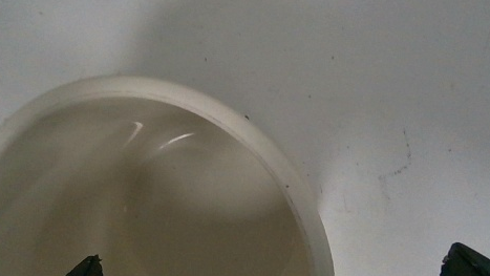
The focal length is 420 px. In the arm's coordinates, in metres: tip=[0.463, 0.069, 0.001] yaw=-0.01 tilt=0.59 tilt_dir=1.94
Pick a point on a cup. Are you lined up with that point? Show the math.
Cup: pixel (137, 172)
Spot straight below the gripper: (280, 224)
Offset right in the image ≈ -0.060 m
Offset up in the image ≈ 0.019 m
Image right, in the arm's axes = (cos(yaw), sin(yaw)) = (cos(-0.01), sin(-0.01)) = (1.000, -0.010)
Image up, in the arm's axes = (-sin(yaw), cos(yaw)) = (0.010, 1.000)
Move = offset right * image right + offset up * image up = -0.060 * (1.000, -0.010) + 0.019 * (0.010, 1.000) = (-0.060, 0.020) m
New position = tip + move = (0.463, 0.069) + (-0.060, 0.020) = (0.403, 0.089) m
Length of the move = sqrt((-0.060)^2 + 0.020^2) = 0.063 m
Lined up (within 0.02 m)? 0.063 >= 0.02, so no
